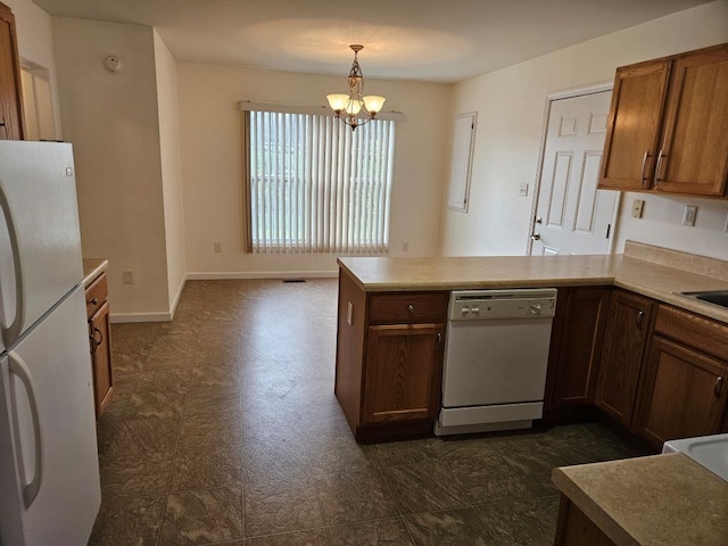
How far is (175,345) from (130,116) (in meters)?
1.93

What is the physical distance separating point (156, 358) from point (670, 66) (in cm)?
377

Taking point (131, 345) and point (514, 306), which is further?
point (131, 345)

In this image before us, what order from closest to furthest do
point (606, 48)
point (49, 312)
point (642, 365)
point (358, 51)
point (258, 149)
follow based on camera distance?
1. point (49, 312)
2. point (642, 365)
3. point (606, 48)
4. point (358, 51)
5. point (258, 149)

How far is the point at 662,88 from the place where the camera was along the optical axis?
2.53 meters

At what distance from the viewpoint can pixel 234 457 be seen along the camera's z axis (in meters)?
2.39

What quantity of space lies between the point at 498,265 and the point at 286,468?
1.66 meters

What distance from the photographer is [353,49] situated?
4.21m

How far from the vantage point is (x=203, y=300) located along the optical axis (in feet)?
16.3

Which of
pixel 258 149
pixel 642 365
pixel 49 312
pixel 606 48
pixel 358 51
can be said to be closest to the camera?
pixel 49 312

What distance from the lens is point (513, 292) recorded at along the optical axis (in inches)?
96.3

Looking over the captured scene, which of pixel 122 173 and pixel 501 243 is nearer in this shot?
pixel 122 173

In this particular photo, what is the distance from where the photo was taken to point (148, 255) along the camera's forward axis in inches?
165

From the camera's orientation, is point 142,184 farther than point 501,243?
No

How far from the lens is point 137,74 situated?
12.6 ft

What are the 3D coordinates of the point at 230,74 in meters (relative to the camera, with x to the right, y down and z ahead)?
(-1.52, -2.26, 5.36)

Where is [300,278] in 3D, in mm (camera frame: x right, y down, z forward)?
(-813, 66, 6051)

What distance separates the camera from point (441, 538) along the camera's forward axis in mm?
1913

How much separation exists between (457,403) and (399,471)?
1.58 feet

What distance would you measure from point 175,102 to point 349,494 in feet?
15.2

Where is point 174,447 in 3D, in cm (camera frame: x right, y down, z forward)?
(-99, 91, 246)

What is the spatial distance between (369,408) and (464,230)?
3.66 metres

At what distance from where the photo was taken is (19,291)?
1.17 metres
